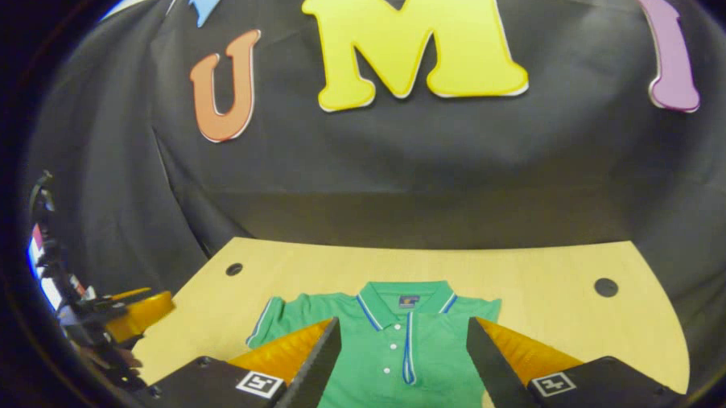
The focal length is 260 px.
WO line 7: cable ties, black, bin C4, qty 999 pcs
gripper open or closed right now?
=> It's open
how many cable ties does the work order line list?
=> 999 pcs
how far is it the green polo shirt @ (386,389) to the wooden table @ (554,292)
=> 342 mm
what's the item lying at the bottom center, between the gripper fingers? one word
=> Shirt
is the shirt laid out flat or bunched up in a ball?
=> It's laid out flat.
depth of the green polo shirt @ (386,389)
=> 267 mm
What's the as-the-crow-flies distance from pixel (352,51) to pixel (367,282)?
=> 482 mm
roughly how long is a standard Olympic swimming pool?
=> An Olympic swimming pool is 50 meters long.
